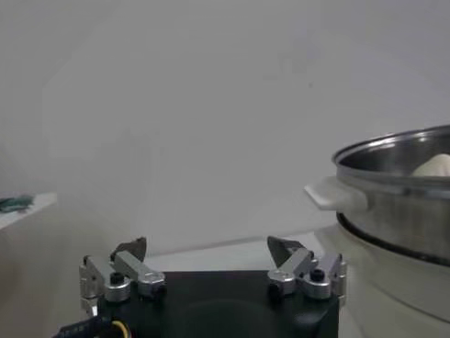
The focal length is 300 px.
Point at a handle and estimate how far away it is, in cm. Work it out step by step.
Pixel: (334, 197)
Edge pixels: (307, 194), (365, 194)
Size in pixels = 365 - 307 = 58 px
True size ≈ 5.9 cm
Distance from the camera = focal length * true size / size in pixels = 300 * 5.9 / 58 = 30.5 cm
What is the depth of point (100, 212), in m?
0.73
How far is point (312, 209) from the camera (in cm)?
68.7
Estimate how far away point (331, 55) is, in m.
0.62
